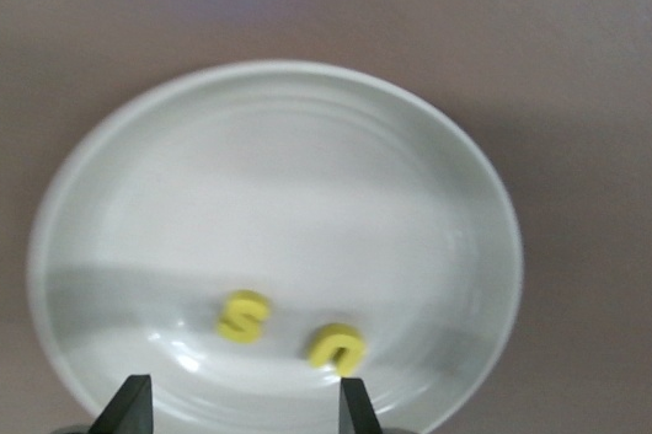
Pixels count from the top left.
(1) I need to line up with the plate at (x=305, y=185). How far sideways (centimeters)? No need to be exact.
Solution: right 2
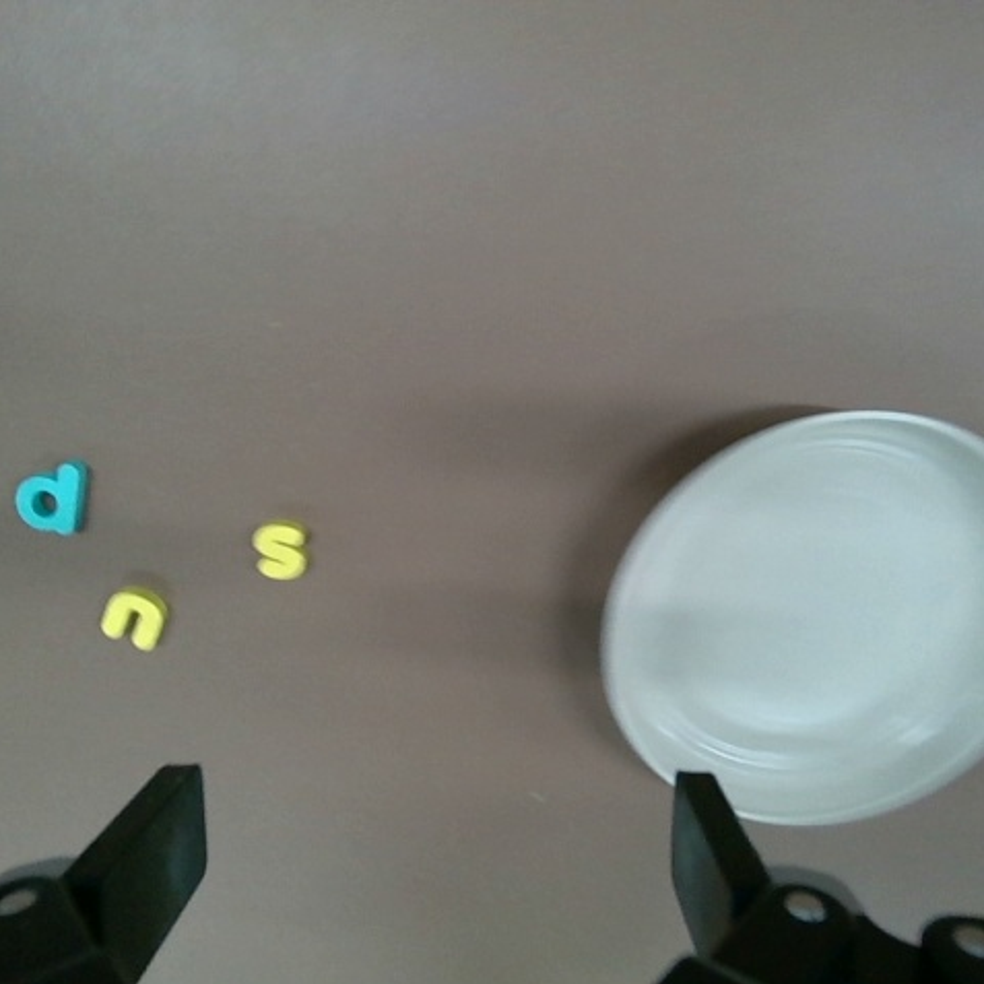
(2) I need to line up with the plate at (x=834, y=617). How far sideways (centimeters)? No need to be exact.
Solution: right 16
